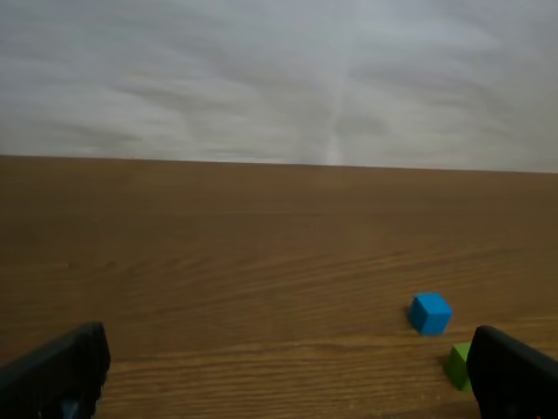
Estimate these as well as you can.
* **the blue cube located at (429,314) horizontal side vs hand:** Right
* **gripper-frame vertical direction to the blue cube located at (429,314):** Down
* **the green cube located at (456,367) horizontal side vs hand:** Right
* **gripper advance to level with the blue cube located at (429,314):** 20.0cm
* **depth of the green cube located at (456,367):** 30.7cm
